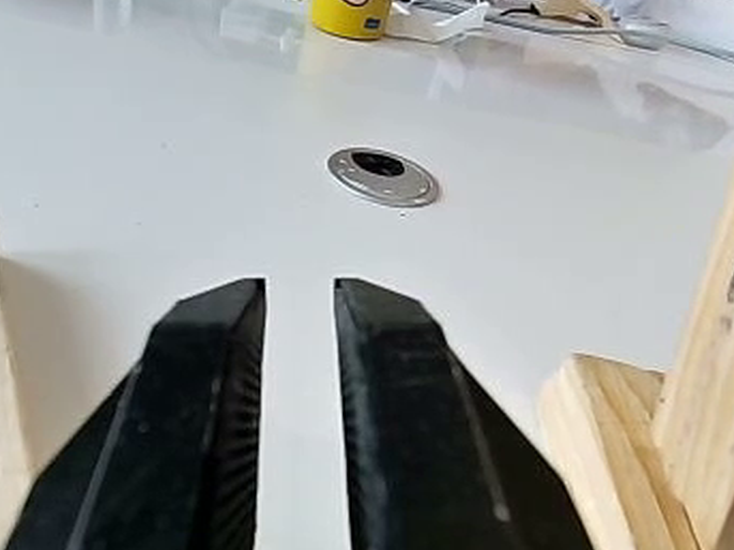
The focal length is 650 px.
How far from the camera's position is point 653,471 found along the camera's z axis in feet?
0.579

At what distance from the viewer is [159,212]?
255 millimetres

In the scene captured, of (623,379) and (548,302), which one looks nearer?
(623,379)

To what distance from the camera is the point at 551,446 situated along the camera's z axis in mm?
201

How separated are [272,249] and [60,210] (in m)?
0.084

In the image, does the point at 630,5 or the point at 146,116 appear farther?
the point at 630,5

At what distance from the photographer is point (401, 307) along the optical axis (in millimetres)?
84

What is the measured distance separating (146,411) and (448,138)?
359mm

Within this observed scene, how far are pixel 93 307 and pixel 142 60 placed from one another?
237 mm

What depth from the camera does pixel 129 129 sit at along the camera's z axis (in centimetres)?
30.6

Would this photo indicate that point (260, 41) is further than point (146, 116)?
Yes

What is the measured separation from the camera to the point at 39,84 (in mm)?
323

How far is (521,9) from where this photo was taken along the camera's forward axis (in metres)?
0.811

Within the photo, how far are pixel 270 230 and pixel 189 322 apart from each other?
7.44 inches

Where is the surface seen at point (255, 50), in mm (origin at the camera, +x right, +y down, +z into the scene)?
(-80, -162, 455)

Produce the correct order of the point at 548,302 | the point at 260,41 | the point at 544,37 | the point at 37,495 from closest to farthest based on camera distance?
the point at 37,495, the point at 548,302, the point at 260,41, the point at 544,37

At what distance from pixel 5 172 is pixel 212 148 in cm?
9.8

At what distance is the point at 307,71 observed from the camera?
0.440m

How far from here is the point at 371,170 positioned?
329mm

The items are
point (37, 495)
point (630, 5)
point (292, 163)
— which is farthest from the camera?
point (630, 5)

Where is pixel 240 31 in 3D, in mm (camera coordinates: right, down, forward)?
(-97, -187, 482)

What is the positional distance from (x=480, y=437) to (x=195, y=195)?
23.0 cm

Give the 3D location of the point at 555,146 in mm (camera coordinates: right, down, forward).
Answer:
(120, -83, 433)
